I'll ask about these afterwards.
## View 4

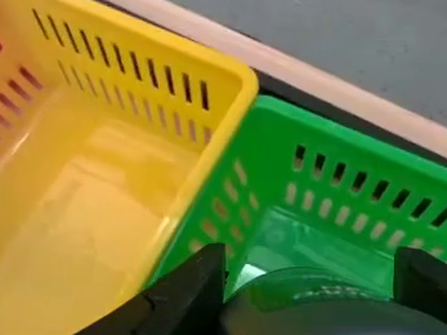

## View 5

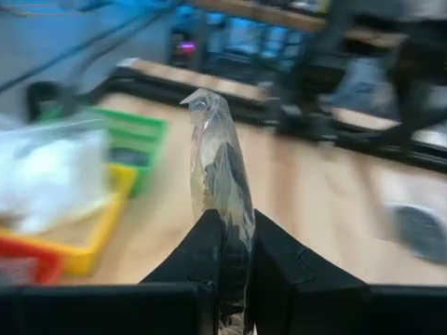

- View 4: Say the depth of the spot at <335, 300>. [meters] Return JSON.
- {"answer_m": 0.068}
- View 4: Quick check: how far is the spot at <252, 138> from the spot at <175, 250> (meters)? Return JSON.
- {"answer_m": 0.043}
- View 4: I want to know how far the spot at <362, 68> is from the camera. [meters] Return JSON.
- {"answer_m": 1.187}
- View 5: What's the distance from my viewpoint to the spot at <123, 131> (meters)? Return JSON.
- {"answer_m": 0.416}
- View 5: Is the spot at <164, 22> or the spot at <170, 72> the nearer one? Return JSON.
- {"answer": "spot at <170, 72>"}
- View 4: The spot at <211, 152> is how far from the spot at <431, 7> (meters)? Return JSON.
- {"answer_m": 1.389}
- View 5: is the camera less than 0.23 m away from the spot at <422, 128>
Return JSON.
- {"answer": false}
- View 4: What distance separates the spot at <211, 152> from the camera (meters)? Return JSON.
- {"answer_m": 0.121}
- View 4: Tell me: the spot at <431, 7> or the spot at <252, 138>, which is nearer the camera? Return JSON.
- {"answer": "spot at <252, 138>"}
